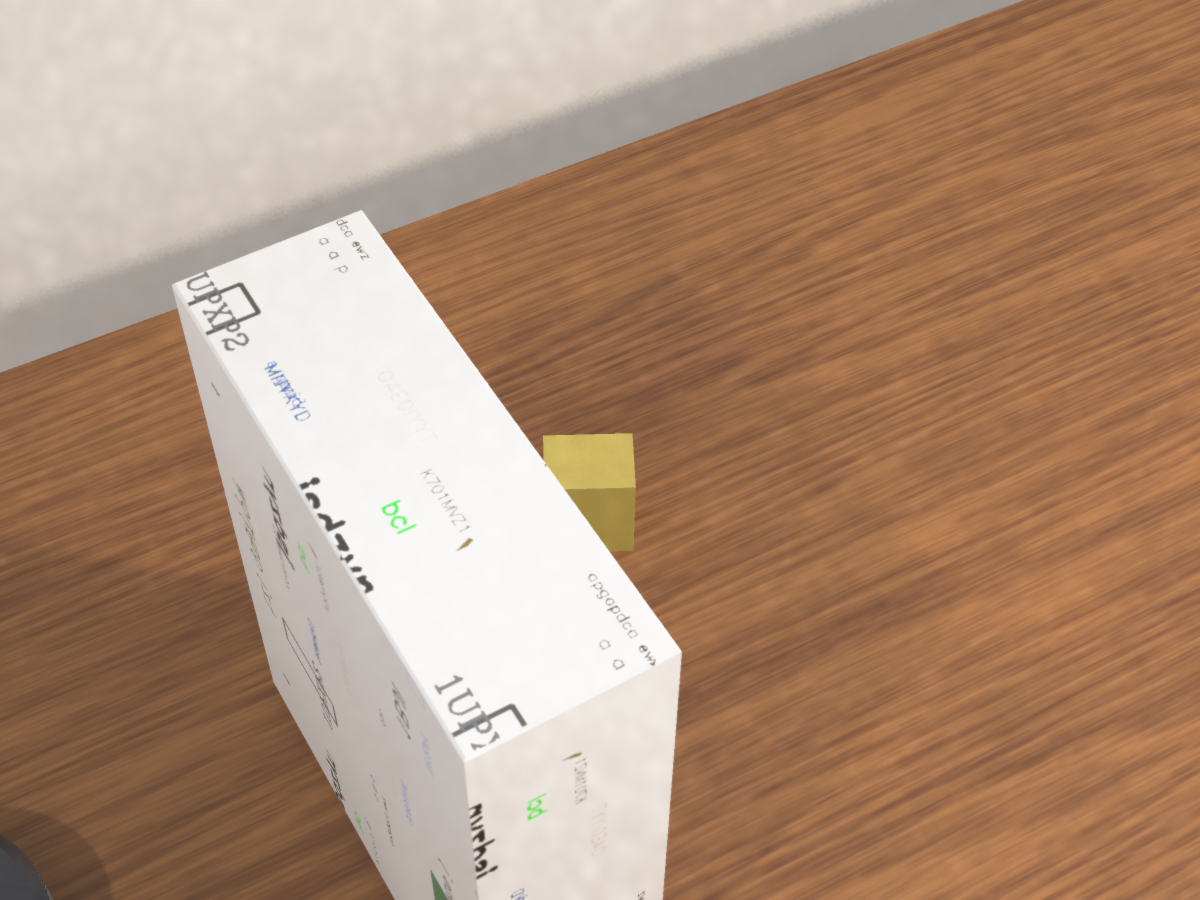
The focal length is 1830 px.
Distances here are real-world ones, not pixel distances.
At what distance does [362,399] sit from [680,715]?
222 millimetres

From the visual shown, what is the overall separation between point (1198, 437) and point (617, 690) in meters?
0.383

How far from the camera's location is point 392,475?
0.441 metres

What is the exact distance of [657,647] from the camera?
0.411 metres

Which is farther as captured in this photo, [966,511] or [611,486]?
[966,511]

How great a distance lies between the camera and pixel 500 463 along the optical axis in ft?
1.455

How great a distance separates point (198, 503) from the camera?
0.687 meters

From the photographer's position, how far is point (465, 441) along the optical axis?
17.63 inches

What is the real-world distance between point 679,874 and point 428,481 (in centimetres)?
21.3

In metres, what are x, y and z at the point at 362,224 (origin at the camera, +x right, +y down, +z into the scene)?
(-0.064, -0.061, 0.494)

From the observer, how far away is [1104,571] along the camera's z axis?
67.0 cm

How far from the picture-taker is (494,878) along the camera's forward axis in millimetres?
444

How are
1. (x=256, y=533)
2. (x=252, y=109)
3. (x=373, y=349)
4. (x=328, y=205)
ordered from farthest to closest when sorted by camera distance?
(x=328, y=205), (x=252, y=109), (x=256, y=533), (x=373, y=349)

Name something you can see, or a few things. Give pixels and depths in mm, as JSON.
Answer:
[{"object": "block", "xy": [598, 482], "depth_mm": 645}]

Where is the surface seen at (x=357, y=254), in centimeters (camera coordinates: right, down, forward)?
(-6.5, -5.2, 48.7)

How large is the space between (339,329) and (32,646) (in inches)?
9.59

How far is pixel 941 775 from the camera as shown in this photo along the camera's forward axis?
618 mm

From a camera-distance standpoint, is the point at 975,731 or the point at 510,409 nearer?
the point at 975,731
